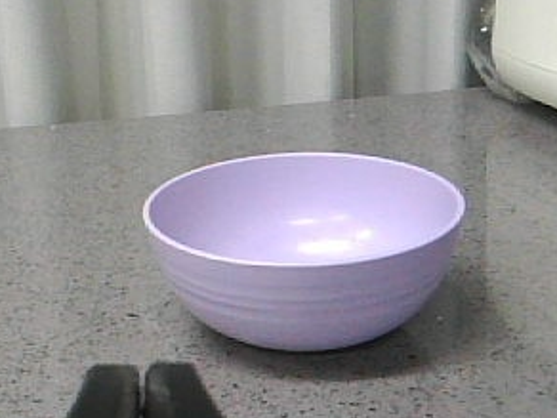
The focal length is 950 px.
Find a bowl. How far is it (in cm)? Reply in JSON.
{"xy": [304, 212], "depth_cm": 46.6}
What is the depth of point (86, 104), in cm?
82.4
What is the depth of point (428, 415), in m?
0.355
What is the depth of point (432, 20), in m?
0.805
